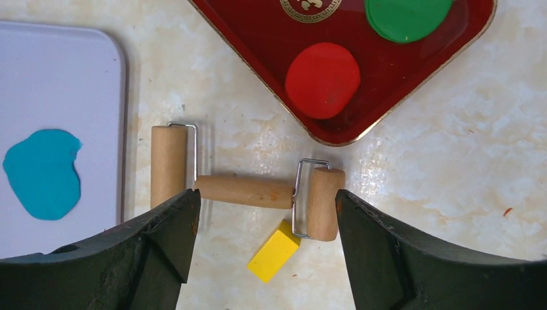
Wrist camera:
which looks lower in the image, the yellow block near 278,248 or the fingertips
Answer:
the yellow block near 278,248
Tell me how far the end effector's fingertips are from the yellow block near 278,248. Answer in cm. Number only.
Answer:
12
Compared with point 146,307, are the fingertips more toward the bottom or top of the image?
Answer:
top
